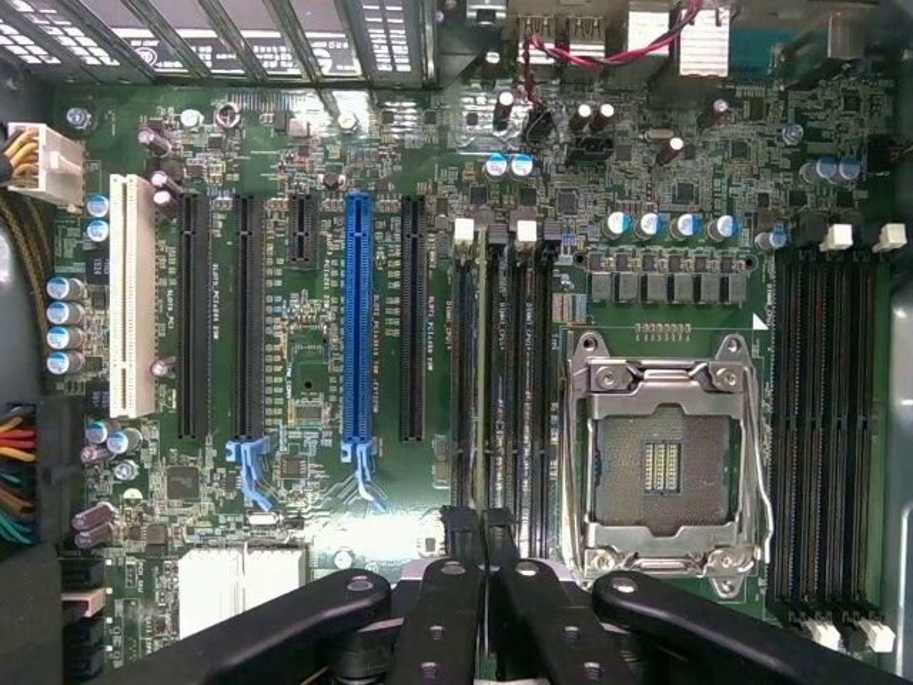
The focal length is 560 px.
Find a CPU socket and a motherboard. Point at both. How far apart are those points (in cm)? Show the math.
CPU socket: at (664, 500), depth ≈ 21.5 cm
Motherboard: at (375, 310), depth ≈ 21.4 cm
Difference in the image plane ≈ 13.2 cm
Depth difference = 21.5 − 21.4 = 0.1 cm
Distance = √(difference in the image plane² + depth difference²) = √(13.2² + 0.1²) = 13.2 cm
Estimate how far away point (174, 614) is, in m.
0.21
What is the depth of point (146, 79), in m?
0.21
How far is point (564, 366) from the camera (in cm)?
21.6
